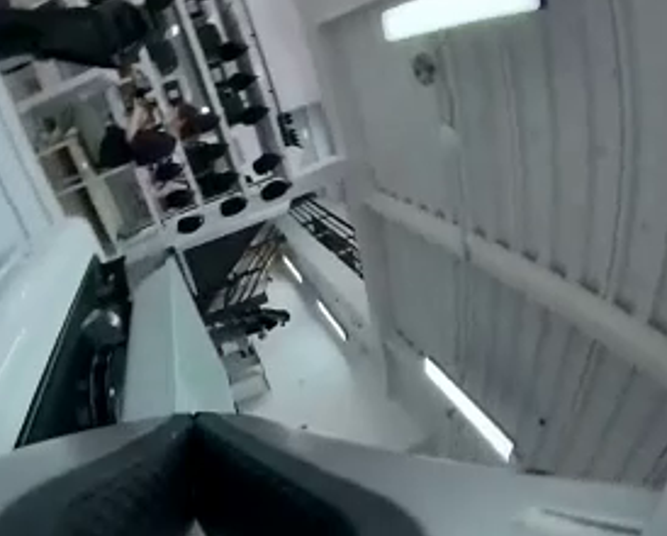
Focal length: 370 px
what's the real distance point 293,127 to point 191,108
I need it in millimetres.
1941mm
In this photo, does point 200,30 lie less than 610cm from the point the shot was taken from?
yes
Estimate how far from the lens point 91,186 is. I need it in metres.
2.489m
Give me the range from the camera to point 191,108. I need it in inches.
95.1in
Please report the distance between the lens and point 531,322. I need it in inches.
112.4in
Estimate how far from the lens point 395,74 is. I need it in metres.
2.993m
